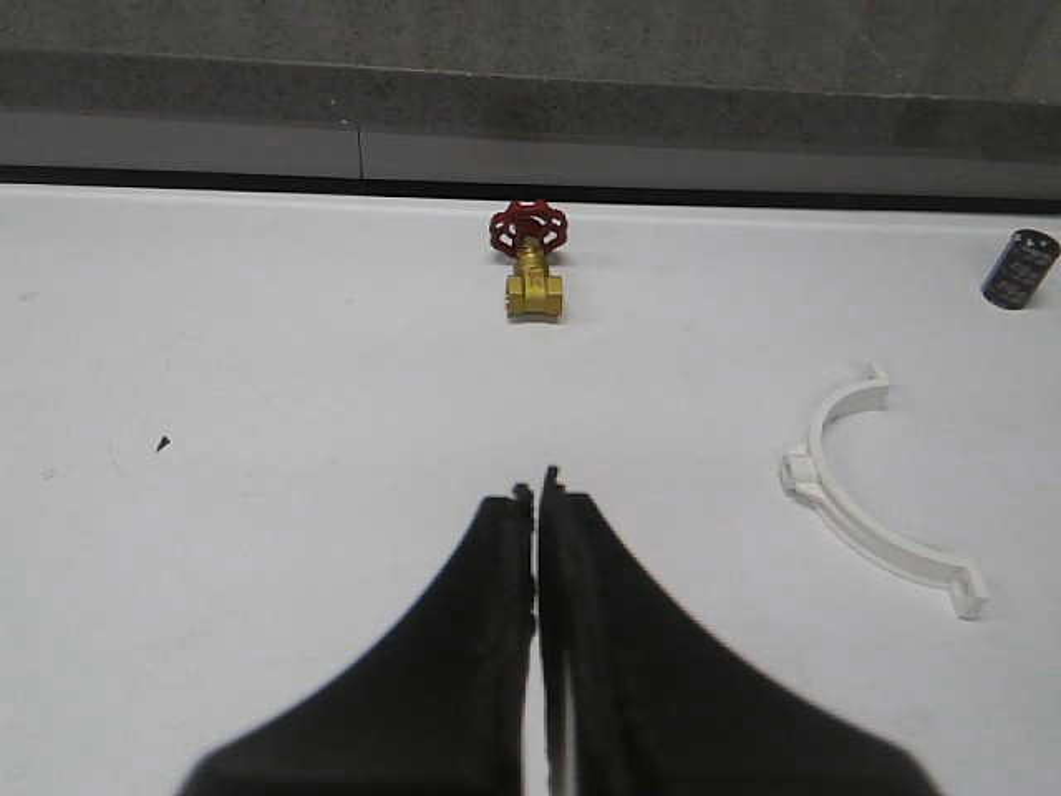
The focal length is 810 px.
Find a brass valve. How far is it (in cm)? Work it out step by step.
Position in the image: (528, 231)
Edge pixels: (528, 203), (528, 314)
Apparent span = 314 − 203 = 111 px
Actual span ≈ 7.4 cm
Distance from the camera = focal length × actual span / apparent span = 810 × 7.4 / 111 = 54.0 cm
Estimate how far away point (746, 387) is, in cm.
48.0
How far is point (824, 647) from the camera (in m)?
0.36
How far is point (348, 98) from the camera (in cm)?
53.7
